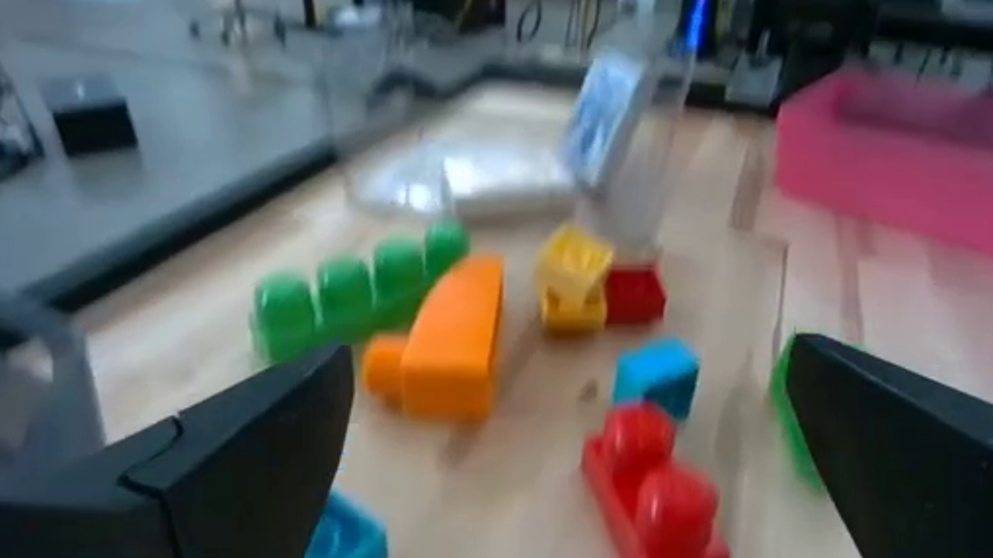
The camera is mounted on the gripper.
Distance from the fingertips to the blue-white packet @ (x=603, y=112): 40.3 cm.
